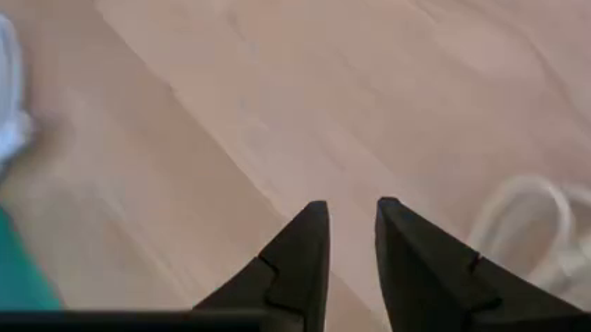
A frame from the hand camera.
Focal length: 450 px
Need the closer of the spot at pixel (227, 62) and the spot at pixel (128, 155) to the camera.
spot at pixel (227, 62)
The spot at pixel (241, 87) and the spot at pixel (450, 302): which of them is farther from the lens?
spot at pixel (241, 87)
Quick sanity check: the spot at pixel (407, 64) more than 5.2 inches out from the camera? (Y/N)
Y
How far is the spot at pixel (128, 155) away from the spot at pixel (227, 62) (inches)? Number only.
3.3
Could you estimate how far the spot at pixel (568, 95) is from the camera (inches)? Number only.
5.7
